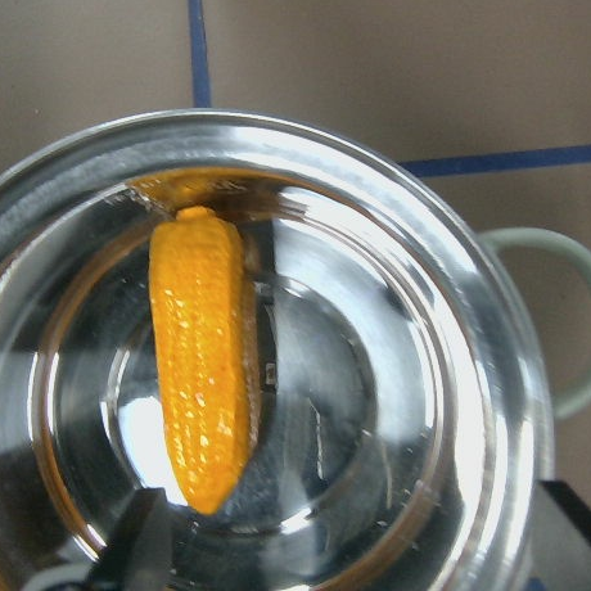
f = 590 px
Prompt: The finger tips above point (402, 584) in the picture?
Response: yes

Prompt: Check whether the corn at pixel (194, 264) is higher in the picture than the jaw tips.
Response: yes

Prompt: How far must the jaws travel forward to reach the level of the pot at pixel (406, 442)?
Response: 11.8 centimeters

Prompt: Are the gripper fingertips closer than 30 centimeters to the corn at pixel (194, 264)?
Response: yes

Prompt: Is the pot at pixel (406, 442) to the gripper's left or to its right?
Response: right

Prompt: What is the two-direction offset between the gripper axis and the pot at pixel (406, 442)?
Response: 3.7 centimeters right, 2.8 centimeters down

